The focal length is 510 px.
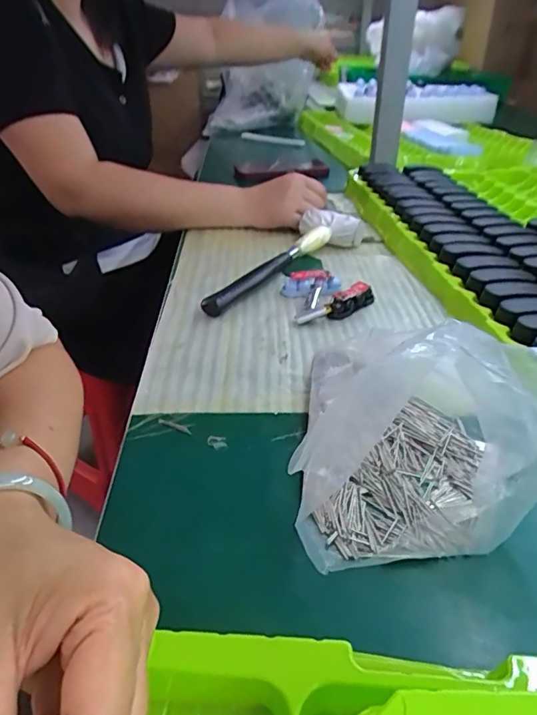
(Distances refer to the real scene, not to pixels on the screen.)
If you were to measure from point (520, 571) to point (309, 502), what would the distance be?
115mm

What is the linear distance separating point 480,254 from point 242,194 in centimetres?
31.3

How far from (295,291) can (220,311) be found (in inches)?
3.44

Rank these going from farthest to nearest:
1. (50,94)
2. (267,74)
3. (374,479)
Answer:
(267,74)
(50,94)
(374,479)

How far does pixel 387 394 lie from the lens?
350 millimetres

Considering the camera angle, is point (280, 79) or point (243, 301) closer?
point (243, 301)

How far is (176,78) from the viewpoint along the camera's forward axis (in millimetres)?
2204

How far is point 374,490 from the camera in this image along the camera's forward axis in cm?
30.9

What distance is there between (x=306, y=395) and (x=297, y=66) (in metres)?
1.098

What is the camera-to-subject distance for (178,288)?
1.769 feet

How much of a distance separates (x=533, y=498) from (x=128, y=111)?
866mm

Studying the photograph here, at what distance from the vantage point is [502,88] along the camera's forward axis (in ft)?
5.037

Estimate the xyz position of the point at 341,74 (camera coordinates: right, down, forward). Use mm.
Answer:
(263, -1019, 1837)

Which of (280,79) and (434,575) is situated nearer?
(434,575)

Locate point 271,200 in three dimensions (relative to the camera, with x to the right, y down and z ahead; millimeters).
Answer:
(4, -204, 663)

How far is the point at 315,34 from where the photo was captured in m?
1.148

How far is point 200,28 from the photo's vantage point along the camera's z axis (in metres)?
0.992

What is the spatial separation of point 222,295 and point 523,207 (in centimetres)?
48.4

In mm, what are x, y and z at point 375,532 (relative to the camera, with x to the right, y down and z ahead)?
(60, 98, 285)

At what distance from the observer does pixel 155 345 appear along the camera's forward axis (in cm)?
45.2

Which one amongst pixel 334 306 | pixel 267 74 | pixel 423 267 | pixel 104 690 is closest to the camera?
pixel 104 690

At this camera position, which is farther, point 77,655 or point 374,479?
point 374,479

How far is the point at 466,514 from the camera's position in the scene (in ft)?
0.965
